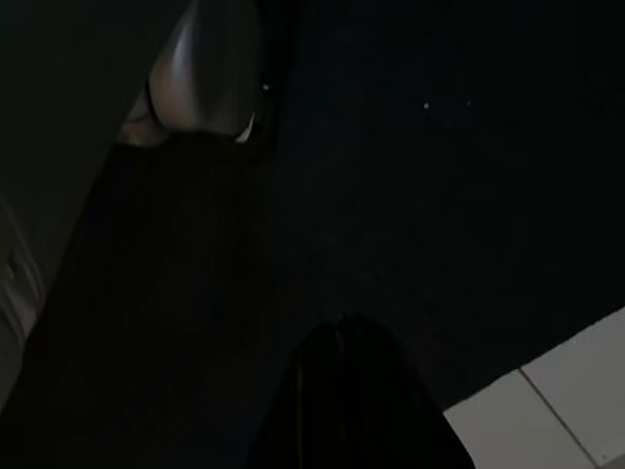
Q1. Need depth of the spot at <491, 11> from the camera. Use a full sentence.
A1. Seen from the camera, the spot at <491, 11> lies at a depth of 54.4 cm.

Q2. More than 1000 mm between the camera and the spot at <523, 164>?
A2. Nope.

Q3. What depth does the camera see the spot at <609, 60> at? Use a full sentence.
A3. From where the picture was taken, the spot at <609, 60> is about 54.5 cm away.

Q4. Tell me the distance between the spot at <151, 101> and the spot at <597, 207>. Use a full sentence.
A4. The direct distance between the spot at <151, 101> and the spot at <597, 207> works out to 46.2 cm.

